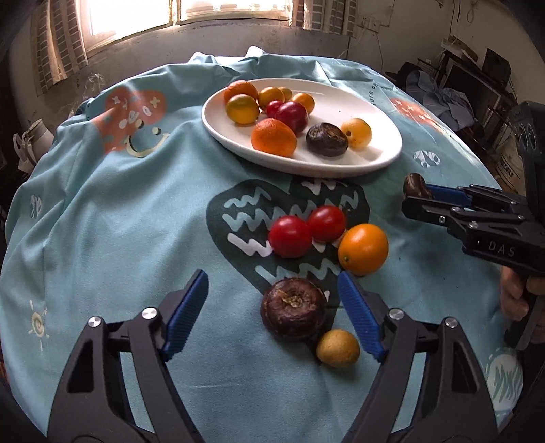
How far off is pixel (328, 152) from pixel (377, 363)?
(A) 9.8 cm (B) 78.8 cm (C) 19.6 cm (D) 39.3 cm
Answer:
(C) 19.6 cm
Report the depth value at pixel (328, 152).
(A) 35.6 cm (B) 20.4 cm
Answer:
(B) 20.4 cm
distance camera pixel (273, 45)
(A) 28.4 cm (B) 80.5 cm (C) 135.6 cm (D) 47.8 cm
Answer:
(B) 80.5 cm
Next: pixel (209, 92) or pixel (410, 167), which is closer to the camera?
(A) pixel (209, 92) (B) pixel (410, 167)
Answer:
(B) pixel (410, 167)
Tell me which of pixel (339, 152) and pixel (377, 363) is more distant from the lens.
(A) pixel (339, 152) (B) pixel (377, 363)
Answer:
(A) pixel (339, 152)
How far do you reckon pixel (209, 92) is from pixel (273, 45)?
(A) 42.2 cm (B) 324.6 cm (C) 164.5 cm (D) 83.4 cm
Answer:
(D) 83.4 cm
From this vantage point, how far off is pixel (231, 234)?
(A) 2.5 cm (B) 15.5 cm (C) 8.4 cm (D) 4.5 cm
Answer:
(B) 15.5 cm
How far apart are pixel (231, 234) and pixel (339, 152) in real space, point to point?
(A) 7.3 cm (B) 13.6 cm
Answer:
(B) 13.6 cm
